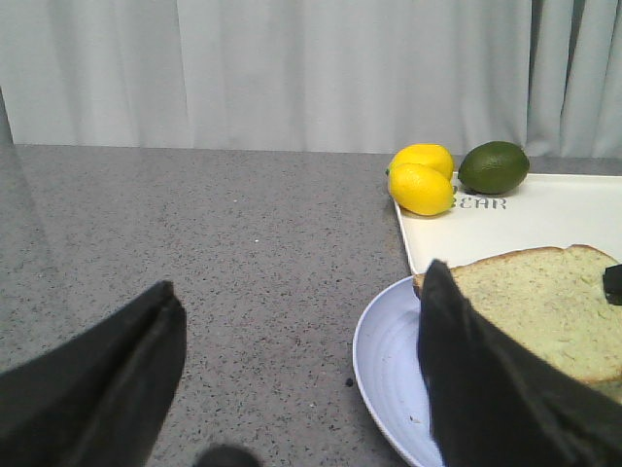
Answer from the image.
Measure the lime @ (495, 165) to the surface at (395, 168), straight line. Give it in centimeters.
Answer: 12.7cm
Measure the surface at (232, 175) to the surface at (107, 224), straight line. Give it in centimeters.
Answer: 18.9cm
Measure the surface at (287, 212) to the surface at (257, 436), straight line. Give it in centimeters.
Answer: 31.0cm
Measure the surface at (237, 158) to the surface at (165, 410), straight line. Give it in centimeters.
Answer: 65.7cm
How far from the camera would you say the lime @ (495, 165) is in centimeters?
Answer: 59.5cm
In this picture, how far from the camera is the surface at (165, 410) in centimeters?
Answer: 10.0cm
The surface at (395, 168) and the surface at (237, 158): which of them is farther from the lens?
Answer: The surface at (237, 158)
does the camera sit more than 20cm from the surface at (257, 436)
Return a boolean.
Answer: True
